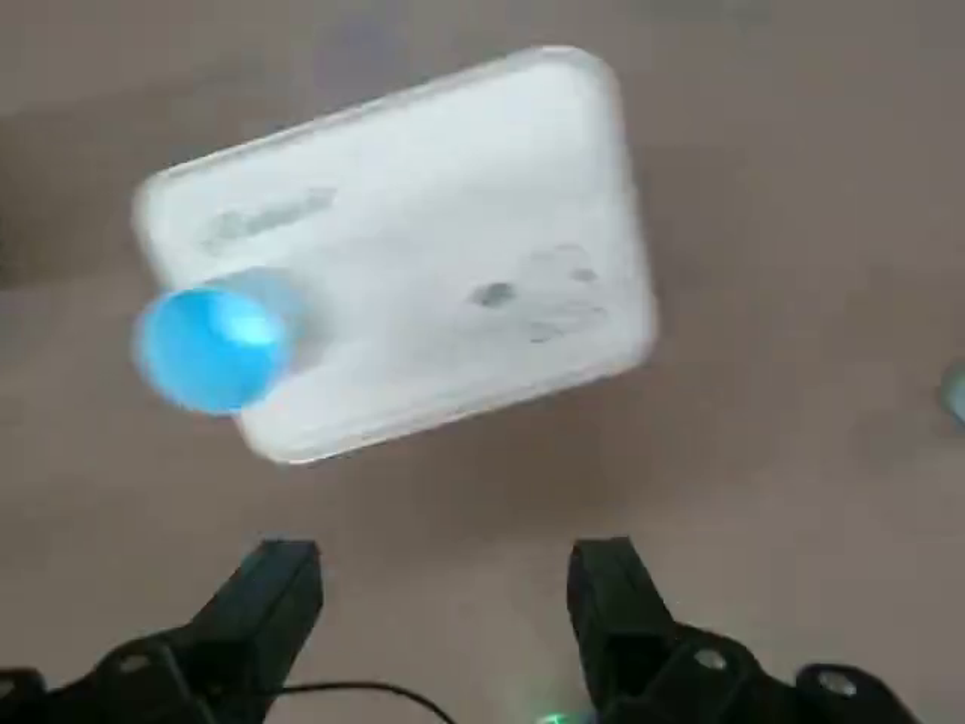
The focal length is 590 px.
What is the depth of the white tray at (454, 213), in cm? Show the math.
Actual span ≈ 22.5 cm
Opposite edges: (359, 106), (462, 418)
Span in pixels = √((462 − 359)² + (418 − 106)²) = 329 px
Distance = focal length × actual span ÷ span in pixels = 590 × 22.5 ÷ 329 = 40.3 cm
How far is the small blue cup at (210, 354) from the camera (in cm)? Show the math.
Actual span ≈ 7.4 cm
Opposite edges: (199, 411), (223, 289)
Span in pixels = √((223 − 199)² + (411 − 289)²) = 124 px
Distance = focal length × actual span ÷ span in pixels = 590 × 7.4 ÷ 124 = 35.2 cm
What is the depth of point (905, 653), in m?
0.586
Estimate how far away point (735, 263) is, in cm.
41.4
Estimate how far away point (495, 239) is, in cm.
39.5
